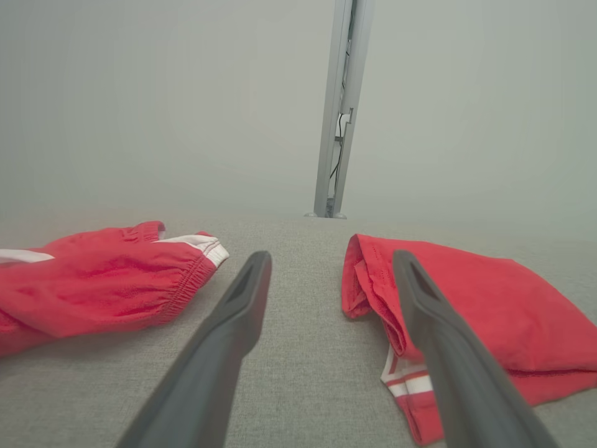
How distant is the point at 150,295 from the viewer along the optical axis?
226 millimetres

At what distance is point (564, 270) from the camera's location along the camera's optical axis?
37.5 centimetres

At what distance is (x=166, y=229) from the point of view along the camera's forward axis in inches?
15.76

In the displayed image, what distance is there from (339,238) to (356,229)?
0.044 meters

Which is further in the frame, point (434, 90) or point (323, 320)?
point (434, 90)

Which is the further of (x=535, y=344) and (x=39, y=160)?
(x=39, y=160)

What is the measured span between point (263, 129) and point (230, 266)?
454 millimetres

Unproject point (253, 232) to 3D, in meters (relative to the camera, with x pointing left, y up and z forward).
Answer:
(0.057, -0.012, 0.404)

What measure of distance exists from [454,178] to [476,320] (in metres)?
0.620

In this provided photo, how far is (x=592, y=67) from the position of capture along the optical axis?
1.998 feet

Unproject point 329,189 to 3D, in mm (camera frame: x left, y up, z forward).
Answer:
(-80, 87, 783)

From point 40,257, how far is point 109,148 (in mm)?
544

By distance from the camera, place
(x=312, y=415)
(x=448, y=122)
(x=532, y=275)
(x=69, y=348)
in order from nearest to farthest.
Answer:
(x=312, y=415) → (x=69, y=348) → (x=532, y=275) → (x=448, y=122)

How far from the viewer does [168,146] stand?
724mm

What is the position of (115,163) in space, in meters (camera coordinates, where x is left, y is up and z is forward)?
(0.412, 0.135, 0.745)

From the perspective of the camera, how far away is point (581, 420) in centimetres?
18.3

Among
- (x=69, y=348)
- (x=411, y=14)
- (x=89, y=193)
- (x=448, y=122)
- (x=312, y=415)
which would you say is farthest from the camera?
(x=89, y=193)

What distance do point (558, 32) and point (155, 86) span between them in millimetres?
866

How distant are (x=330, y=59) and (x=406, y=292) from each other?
664 millimetres

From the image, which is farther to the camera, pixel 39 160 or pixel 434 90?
pixel 39 160

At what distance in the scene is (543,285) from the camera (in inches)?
10.14

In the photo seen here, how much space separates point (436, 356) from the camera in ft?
0.218

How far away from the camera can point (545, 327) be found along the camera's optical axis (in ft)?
0.712
